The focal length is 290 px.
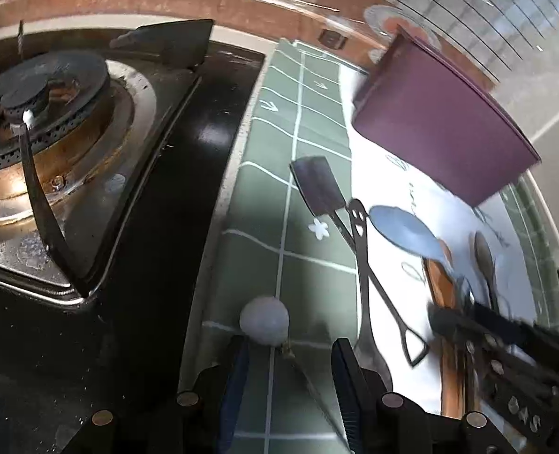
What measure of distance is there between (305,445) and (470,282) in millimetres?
195

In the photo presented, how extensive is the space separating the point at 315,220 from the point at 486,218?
0.826ft

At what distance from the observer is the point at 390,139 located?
245 mm

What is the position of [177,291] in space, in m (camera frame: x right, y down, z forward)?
(-0.046, 0.028, 0.122)

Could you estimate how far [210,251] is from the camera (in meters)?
0.138

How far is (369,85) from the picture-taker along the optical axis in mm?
245

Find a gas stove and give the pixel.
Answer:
(34, 130)

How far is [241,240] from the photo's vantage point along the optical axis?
146mm

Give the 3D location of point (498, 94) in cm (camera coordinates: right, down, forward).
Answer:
(33.5, -22.6, 32.0)

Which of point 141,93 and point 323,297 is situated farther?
point 141,93

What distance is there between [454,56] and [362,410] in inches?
17.18

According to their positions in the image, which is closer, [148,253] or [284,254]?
[148,253]

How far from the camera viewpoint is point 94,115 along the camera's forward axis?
0.131 metres

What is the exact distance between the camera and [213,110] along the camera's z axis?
19.3 centimetres

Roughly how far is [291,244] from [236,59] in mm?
204

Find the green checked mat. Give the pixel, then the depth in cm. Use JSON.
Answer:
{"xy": [287, 233], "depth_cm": 16.1}

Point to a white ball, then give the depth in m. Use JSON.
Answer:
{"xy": [264, 321], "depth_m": 0.118}

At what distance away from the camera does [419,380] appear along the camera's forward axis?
142mm

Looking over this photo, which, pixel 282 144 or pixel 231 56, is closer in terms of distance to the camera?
pixel 282 144

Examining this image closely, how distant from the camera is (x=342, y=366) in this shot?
90 millimetres
